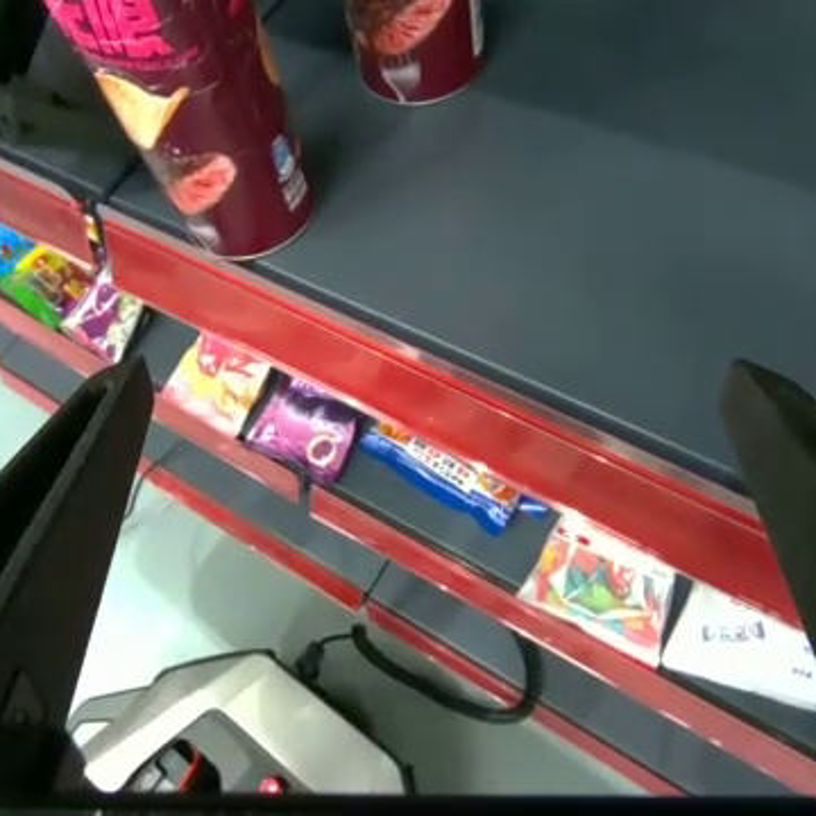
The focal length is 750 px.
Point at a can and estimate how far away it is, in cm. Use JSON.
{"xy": [175, 53], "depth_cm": 24.1}
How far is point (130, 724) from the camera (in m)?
0.952
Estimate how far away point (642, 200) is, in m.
0.324
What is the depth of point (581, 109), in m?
0.353
